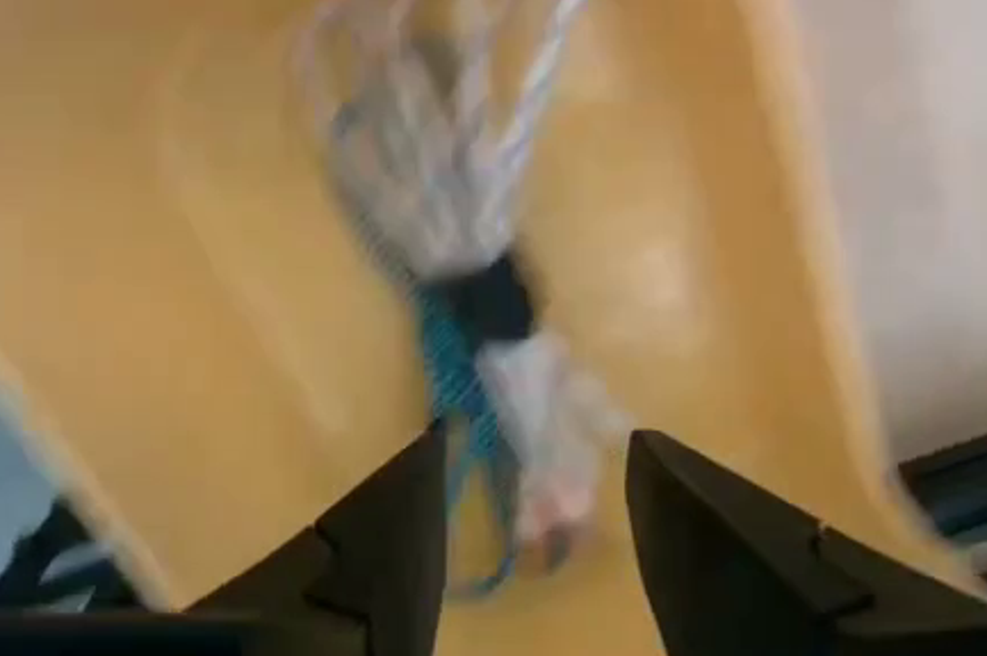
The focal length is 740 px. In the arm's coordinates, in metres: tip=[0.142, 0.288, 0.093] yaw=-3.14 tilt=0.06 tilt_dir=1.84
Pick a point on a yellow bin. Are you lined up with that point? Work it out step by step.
Yellow bin: at (144, 242)
Going straight down, the gripper lands at: (501, 273)
Gap right in the picture ≈ -0.086 m
Gap up in the picture ≈ 0.010 m
Picture right, in the arm's axes = (cos(yaw), sin(yaw)) = (cos(-3.14), sin(-3.14)) = (-1.000, -0.002)
Picture up, in the arm's axes = (-sin(yaw), cos(yaw)) = (0.002, -1.000)
Move = gap right × picture right + gap up × picture up = -0.086 × (-1.000, -0.002) + 0.010 × (0.002, -1.000) = (0.086, -0.010) m
Target = tip + move = (0.142, 0.288) + (0.086, -0.010) = (0.228, 0.278) m
Length of the move = √(0.086² + (-0.010)²) = 0.087 m
Lined up (within 0.02 m)? 0.087 ≥ 0.02, so no
